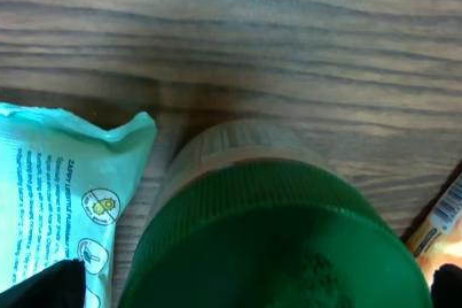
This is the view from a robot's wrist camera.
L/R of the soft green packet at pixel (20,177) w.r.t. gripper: left
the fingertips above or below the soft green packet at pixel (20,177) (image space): below
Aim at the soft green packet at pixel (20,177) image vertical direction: up
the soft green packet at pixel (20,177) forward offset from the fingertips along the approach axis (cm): 2.9
